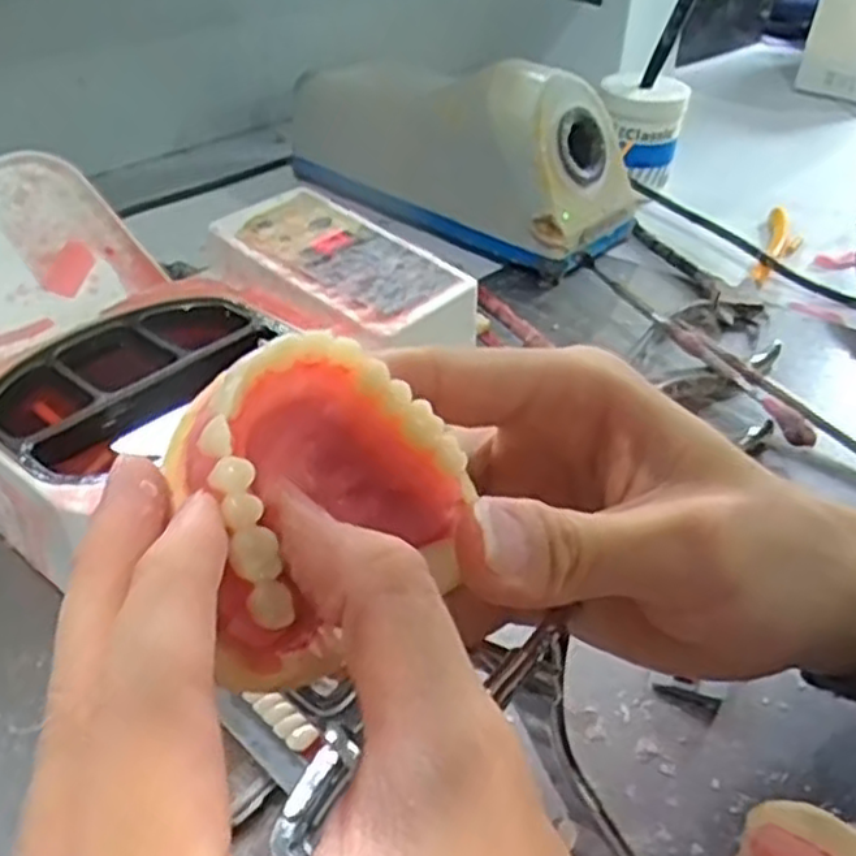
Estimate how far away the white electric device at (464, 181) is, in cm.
51.9
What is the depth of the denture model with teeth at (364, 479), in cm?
16.3
